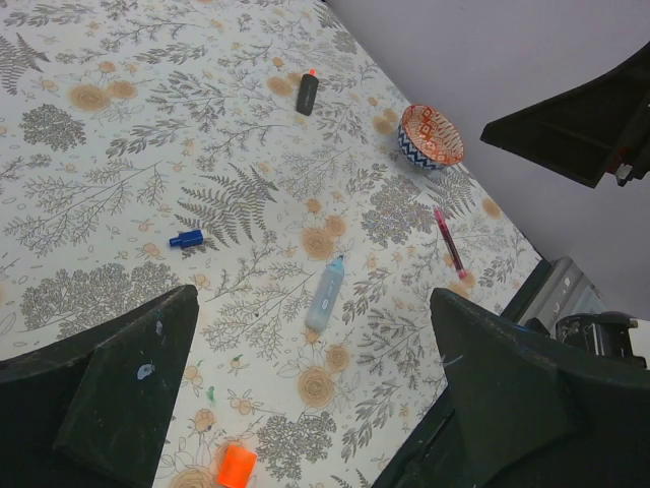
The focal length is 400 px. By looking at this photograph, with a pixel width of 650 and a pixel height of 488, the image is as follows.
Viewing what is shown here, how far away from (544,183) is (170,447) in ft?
2.244

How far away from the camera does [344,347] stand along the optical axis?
1.473 feet

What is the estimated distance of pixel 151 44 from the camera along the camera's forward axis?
1.742ft

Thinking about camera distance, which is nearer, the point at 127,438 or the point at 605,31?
the point at 127,438

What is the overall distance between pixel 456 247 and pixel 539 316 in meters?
0.175

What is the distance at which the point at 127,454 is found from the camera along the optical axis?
0.096 m

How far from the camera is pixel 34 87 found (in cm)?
43.0

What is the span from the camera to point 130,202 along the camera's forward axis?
418 millimetres

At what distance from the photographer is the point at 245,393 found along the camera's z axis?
381 mm

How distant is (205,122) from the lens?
1.672 feet

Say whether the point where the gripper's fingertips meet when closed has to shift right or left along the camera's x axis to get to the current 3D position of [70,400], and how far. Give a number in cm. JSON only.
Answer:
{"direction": "left", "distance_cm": 4.5}

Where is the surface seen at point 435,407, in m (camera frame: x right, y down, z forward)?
(0.138, 0.187, 0.464)

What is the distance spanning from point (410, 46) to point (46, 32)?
576 mm

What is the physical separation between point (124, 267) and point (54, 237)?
0.068 m

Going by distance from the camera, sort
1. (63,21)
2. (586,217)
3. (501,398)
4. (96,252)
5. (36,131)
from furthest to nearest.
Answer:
(586,217) > (63,21) > (36,131) > (96,252) > (501,398)

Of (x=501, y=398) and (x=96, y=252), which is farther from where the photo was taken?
(x=96, y=252)

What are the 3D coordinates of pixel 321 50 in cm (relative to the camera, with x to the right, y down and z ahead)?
(0.8, -34.3, 69.0)

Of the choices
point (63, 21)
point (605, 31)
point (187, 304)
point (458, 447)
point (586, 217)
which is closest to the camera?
point (187, 304)

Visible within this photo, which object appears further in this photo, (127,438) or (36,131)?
(36,131)

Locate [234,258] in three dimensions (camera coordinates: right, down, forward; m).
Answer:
(-0.091, 0.012, 0.440)

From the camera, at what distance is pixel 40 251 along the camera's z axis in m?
0.360

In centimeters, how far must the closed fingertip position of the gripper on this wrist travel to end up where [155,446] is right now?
7.0

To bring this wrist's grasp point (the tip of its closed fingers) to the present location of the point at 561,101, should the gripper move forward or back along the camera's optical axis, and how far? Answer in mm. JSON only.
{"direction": "forward", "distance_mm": 97}

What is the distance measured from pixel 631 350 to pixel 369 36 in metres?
0.683

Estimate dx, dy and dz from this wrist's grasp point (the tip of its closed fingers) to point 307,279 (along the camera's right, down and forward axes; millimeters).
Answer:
(-10, 19, 319)

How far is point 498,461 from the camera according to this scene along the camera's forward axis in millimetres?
94

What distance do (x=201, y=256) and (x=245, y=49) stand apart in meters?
0.362
